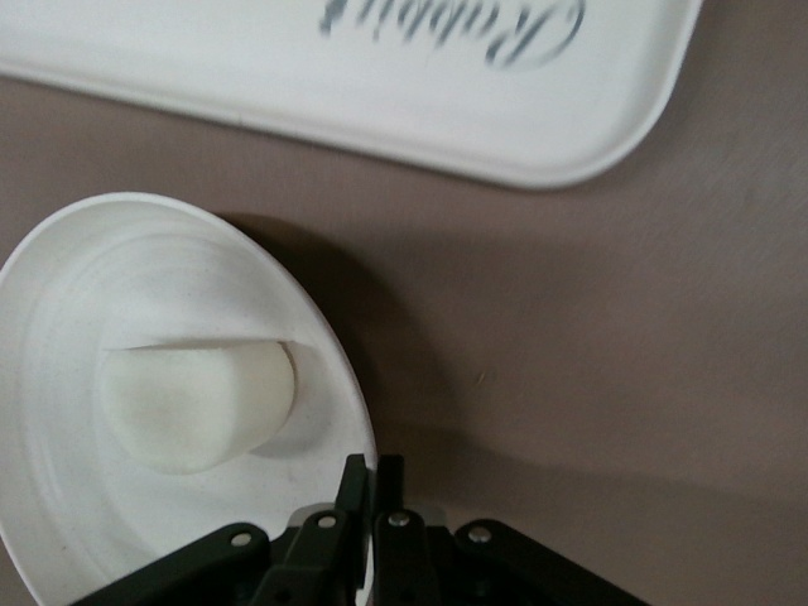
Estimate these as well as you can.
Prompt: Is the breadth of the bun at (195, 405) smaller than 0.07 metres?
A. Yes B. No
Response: A. Yes

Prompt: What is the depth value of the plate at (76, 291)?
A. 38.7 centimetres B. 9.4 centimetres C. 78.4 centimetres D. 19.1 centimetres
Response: D. 19.1 centimetres

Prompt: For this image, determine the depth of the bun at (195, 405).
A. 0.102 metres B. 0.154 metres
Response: B. 0.154 metres

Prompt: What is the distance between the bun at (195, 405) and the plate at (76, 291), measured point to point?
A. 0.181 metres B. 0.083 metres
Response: B. 0.083 metres

